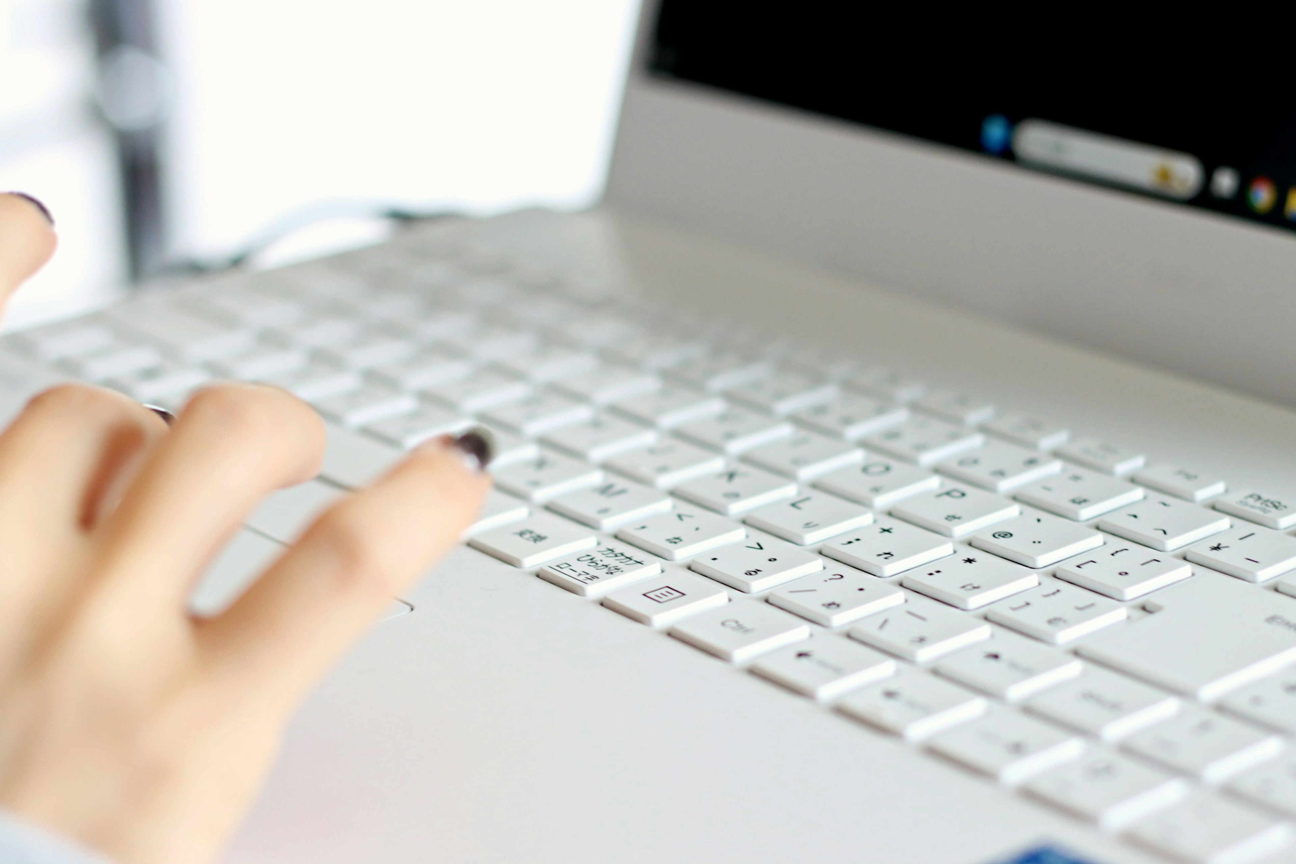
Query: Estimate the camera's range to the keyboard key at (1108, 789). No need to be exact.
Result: 245 millimeters.
